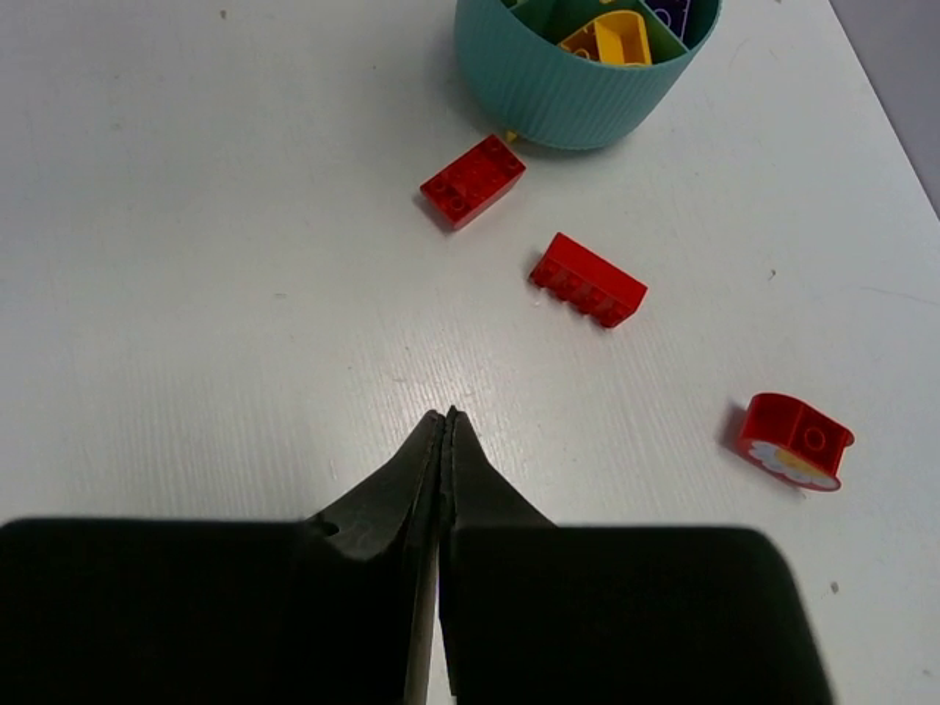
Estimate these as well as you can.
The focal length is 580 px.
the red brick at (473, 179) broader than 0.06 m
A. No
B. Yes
A
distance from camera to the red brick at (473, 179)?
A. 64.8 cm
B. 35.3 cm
B
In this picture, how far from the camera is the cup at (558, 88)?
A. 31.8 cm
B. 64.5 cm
A
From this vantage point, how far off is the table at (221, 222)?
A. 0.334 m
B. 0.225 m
A
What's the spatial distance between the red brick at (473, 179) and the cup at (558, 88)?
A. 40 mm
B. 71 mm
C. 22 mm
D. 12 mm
B
